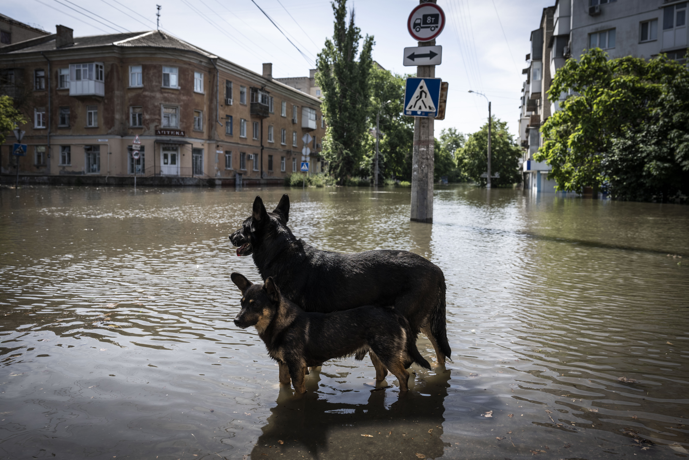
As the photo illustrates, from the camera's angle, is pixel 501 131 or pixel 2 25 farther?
pixel 501 131

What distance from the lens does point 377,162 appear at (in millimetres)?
59656

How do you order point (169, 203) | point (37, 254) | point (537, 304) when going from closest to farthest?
point (537, 304) → point (37, 254) → point (169, 203)

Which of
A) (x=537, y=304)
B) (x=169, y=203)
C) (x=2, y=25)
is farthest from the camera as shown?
(x=2, y=25)

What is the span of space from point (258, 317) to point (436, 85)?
10308mm

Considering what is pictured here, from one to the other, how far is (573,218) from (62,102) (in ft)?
155

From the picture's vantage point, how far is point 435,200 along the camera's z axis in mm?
28422

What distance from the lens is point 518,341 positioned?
4.43 m

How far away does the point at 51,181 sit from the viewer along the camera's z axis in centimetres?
4506

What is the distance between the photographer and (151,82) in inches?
1750

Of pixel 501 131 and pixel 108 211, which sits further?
pixel 501 131

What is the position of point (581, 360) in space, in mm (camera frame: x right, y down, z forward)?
(1893, 1038, 3955)

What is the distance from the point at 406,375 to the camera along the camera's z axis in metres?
3.38

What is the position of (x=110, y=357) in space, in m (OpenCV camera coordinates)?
(-1.82, 1.00, 3.86)

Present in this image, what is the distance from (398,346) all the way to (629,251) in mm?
7949

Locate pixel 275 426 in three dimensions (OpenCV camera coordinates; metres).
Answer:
(-0.41, 1.15, 2.90)

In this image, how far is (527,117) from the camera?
69500mm

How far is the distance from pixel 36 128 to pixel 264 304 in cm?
5424

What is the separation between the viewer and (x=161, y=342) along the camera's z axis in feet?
13.9

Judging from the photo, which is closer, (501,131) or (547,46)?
(547,46)

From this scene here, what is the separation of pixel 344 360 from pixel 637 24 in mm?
41444

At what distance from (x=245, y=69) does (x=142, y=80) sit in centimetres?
1148

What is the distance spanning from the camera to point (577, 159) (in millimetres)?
31312
